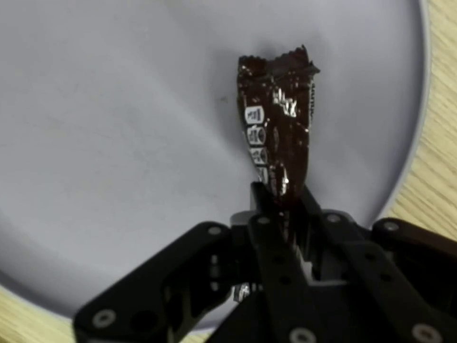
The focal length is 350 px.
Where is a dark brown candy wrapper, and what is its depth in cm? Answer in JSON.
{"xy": [275, 81], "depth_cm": 13.1}
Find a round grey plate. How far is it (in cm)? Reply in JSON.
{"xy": [78, 156], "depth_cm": 18.9}
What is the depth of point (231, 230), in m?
0.124
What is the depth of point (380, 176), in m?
0.175
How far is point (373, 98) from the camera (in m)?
0.167
